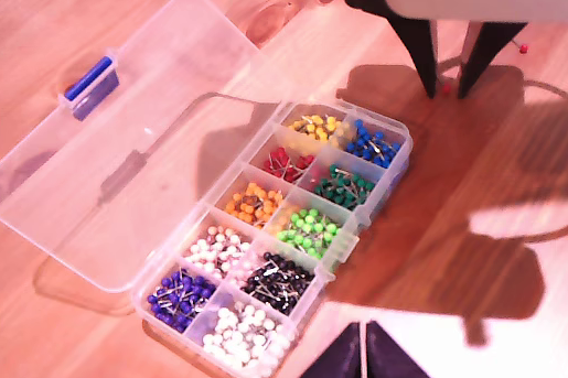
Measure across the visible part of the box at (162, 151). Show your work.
Physical span: about 12.7 cm
Edge pixels: (67, 91), (338, 264)
Span in the image = sqrt((338 - 67)^2 + (264 - 91)^2) = 322 px
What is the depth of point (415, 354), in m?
0.190
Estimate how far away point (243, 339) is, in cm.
19.3
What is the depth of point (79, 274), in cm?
21.0
